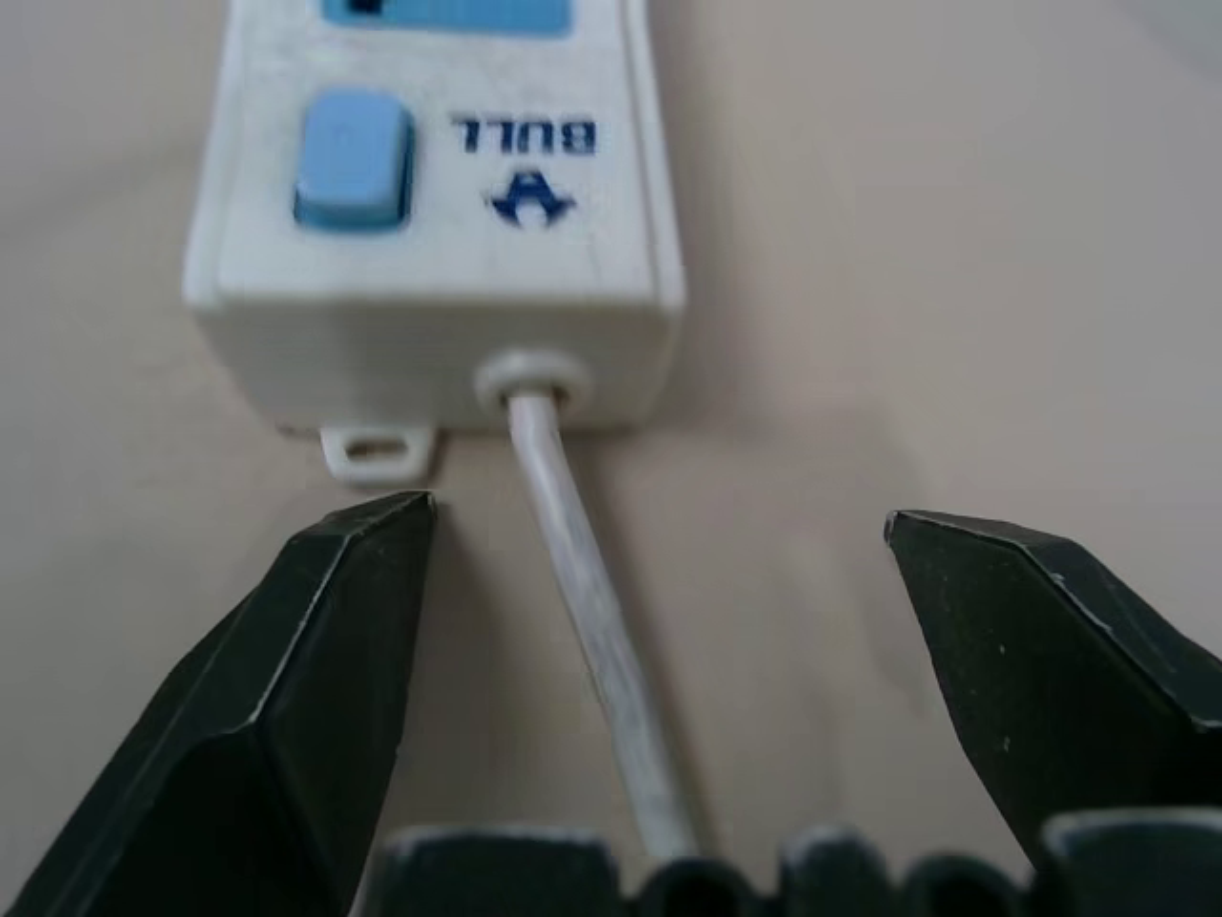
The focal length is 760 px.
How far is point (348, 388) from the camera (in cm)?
9.9
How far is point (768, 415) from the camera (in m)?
0.12
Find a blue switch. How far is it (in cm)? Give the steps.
Pixel: (354, 161)
Endpoints: (300, 156), (410, 164)
Size in pixels = sqrt((410 - 300)**2 + (164 - 156)**2) = 110 px
True size ~ 1.3 cm
Depth = focal length * true size / size in pixels = 760 * 1.3 / 110 = 9.0 cm
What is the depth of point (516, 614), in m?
0.10
